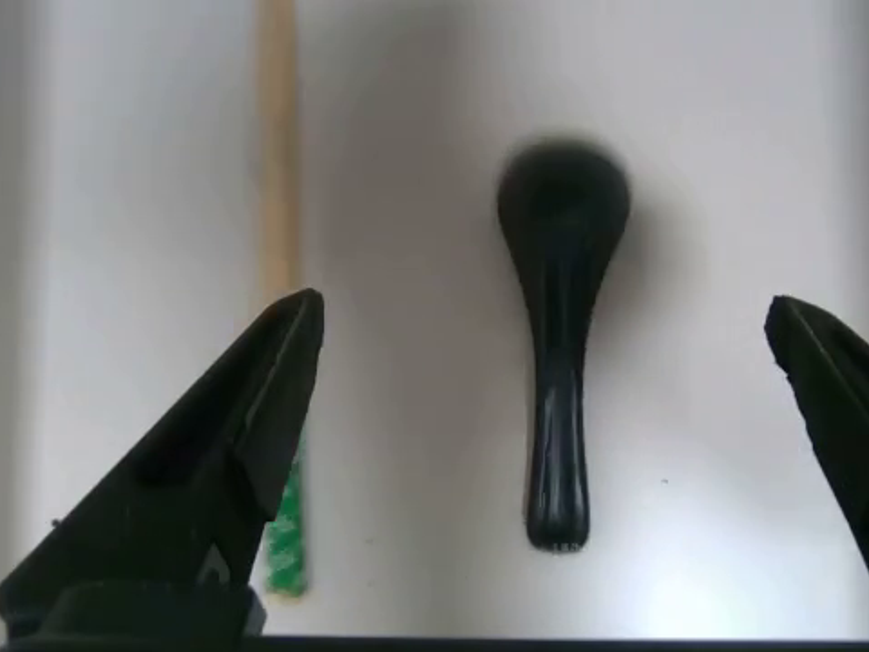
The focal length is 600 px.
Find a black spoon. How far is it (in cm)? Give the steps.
Pixel: (556, 379)
Edge pixels: (563, 142), (563, 551)
Span in pixels = 551 - 142 = 409 px
Actual span ≈ 15.0 cm
Distance = focal length * actual span / span in pixels = 600 * 15.0 / 409 = 22.0 cm
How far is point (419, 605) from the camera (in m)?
0.216
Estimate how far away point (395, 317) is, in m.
0.223
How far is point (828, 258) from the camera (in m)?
0.226
